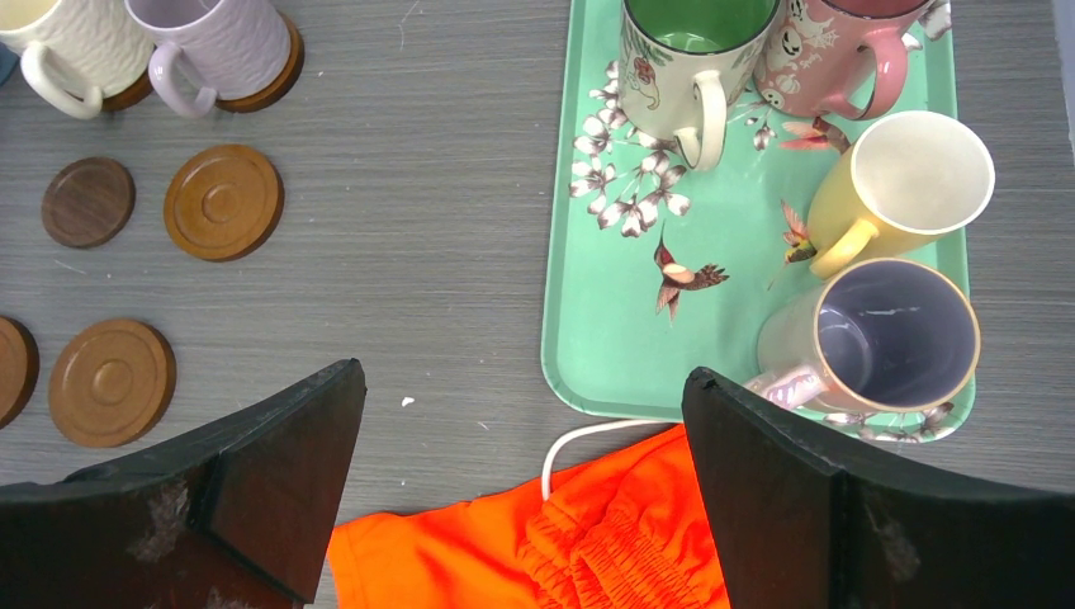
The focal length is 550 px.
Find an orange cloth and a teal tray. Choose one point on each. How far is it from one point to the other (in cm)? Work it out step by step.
Orange cloth: pixel (606, 548), depth ≈ 34.4 cm
Teal tray: pixel (621, 354), depth ≈ 42.6 cm
Gap in the image plane ≈ 11.8 cm
Depth gap = 42.6 − 34.4 = 8.2 cm
Total distance = √(gap in the image plane² + depth gap²) = √(11.8² + 8.2²) = 14.4 cm
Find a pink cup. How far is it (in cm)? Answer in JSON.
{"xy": [815, 66], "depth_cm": 38.4}
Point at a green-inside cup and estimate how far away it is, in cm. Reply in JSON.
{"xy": [696, 26], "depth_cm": 43.4}
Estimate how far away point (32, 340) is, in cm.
48.5
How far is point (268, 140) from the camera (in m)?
0.505
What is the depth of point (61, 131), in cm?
53.3
